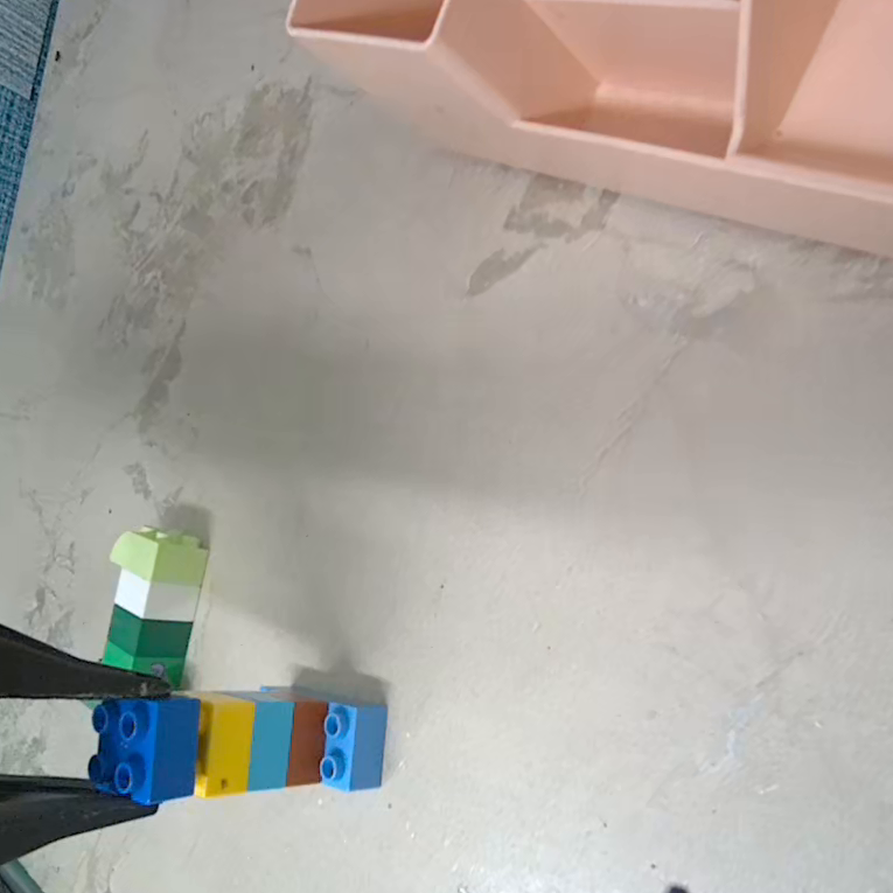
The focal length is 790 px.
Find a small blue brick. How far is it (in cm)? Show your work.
Pixel: (150, 732)
Edges: (100, 746), (196, 753)
Span in the image = √((196 − 100)² + (753 − 746)²) = 96 px
Actual span ≈ 3.2 cm
Depth = focal length × actual span / span in the image = 790 × 3.2 / 96 = 26.3 cm
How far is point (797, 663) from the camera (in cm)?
23.2
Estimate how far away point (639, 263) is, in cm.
28.6
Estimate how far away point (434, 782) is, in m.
0.31
